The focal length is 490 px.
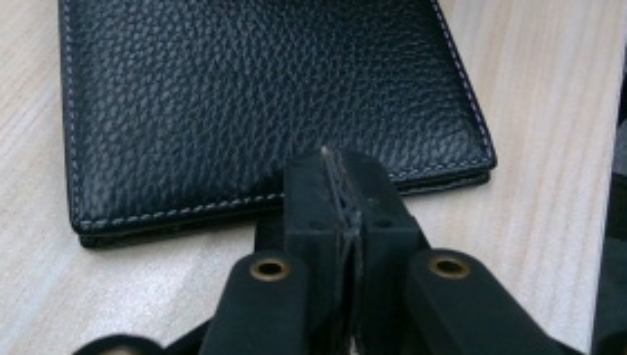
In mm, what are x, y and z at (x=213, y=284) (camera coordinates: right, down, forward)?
(-22, 24, 107)

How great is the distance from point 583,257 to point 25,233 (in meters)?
0.130

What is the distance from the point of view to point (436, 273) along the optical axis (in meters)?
0.067

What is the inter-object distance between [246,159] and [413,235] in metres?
0.051

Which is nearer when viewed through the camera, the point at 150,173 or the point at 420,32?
the point at 150,173

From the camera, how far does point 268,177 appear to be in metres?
0.109

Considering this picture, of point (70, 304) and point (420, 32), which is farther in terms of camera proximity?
point (420, 32)

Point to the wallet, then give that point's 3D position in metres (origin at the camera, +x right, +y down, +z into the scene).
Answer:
(264, 56), at (-0.013, -0.031, 0.122)

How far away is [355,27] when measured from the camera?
0.423 feet

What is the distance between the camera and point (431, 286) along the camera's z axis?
64 millimetres

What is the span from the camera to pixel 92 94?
0.114 m

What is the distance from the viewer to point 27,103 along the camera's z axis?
4.93 inches

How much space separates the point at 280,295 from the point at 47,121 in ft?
0.311

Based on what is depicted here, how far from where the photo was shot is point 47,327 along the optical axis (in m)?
0.100

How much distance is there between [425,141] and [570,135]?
0.046 m

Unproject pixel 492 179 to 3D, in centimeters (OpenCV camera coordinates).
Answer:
(4.5, 0.0, 12.6)

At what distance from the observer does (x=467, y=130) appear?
0.120 meters
